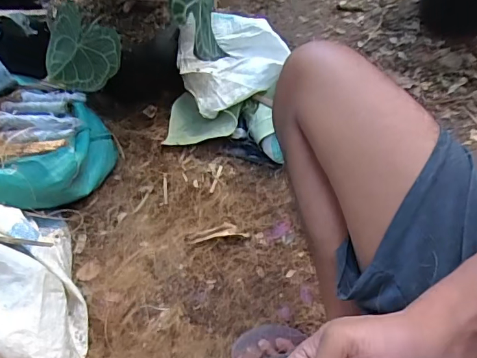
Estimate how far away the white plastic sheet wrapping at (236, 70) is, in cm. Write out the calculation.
Opposite edges: (177, 53), (290, 53)
Real size ~ 23.5 cm
Apparent size = 290 - 177 = 113 px
Focal length ~ 450 px
Depth = focal length * real size / apparent size = 450 * 23.5 / 113 = 93.6 cm
